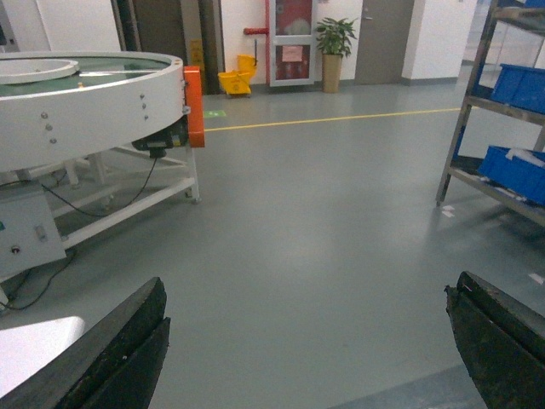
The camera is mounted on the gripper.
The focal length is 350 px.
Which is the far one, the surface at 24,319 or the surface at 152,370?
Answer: surface at 24,319
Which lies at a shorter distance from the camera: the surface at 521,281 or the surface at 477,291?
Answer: surface at 477,291
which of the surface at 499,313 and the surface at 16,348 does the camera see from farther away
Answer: surface at 16,348
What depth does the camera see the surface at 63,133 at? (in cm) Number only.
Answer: 121.0
